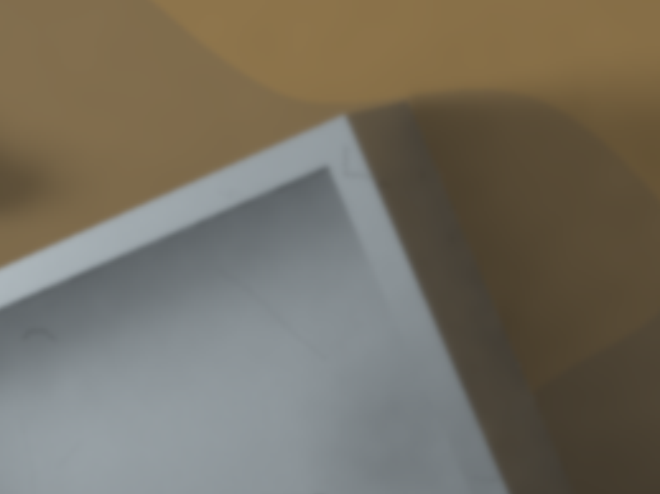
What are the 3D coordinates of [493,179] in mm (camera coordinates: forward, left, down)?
(117, -17, -7)

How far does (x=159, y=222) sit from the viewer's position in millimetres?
113

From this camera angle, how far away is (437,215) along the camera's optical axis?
0.114 metres

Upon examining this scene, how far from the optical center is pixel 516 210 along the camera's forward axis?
117 millimetres

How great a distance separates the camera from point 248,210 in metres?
0.125

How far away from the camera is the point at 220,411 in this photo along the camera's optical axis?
13.2 centimetres

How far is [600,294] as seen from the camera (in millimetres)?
115

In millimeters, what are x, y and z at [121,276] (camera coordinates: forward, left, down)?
(133, 24, 3)

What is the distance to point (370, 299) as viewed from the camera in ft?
0.400

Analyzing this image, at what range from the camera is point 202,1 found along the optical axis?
126 mm
